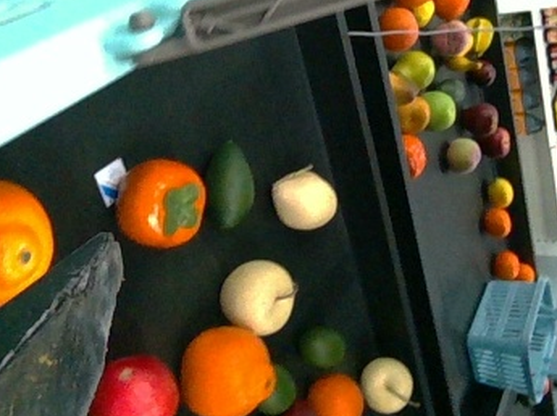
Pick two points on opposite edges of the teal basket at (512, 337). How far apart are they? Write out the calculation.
Actual span ~ 26.6 cm
Edges: (522, 282), (529, 396)
Span in the image = sqrt((529 - 522)**2 + (396 - 282)**2) = 114 px
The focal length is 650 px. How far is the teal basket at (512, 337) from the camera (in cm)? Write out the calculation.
Distance = focal length * actual span / span in the image = 650 * 26.6 / 114 = 151.7 cm
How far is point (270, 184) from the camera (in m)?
0.82
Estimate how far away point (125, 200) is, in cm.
58.0
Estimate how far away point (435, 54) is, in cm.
136.1
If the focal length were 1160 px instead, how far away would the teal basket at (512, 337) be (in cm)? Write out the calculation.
Distance = focal length * actual span / span in the image = 1160 * 26.6 / 114 = 270.7 cm
